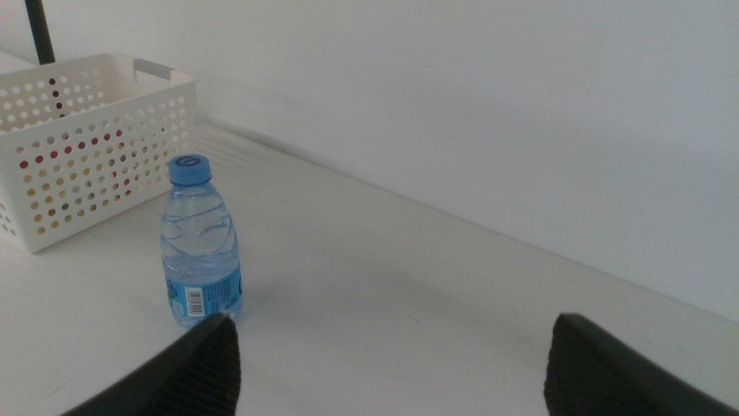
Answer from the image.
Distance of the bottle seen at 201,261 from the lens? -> I'd estimate 440mm.
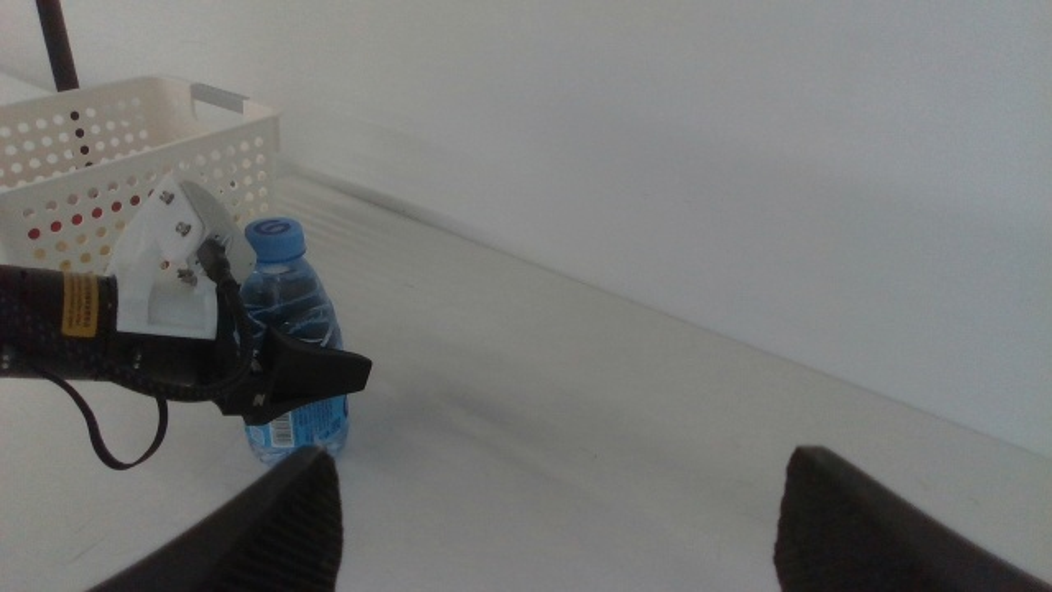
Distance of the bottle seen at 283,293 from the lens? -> I'd estimate 425mm.
